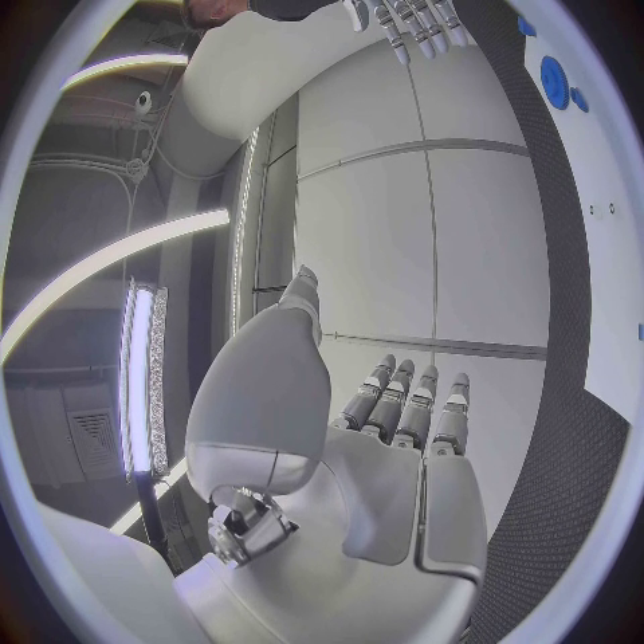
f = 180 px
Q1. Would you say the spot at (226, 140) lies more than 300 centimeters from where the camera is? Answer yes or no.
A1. no

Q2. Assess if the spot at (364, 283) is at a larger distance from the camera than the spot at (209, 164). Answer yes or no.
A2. no

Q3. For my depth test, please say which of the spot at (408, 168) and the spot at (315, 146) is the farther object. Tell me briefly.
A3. The spot at (315, 146), I'd say.

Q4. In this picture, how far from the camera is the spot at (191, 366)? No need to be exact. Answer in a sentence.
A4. I'd say 159 centimeters.

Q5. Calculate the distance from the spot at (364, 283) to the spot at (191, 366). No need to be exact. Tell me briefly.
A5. Roughly 181 centimeters in a straight line.

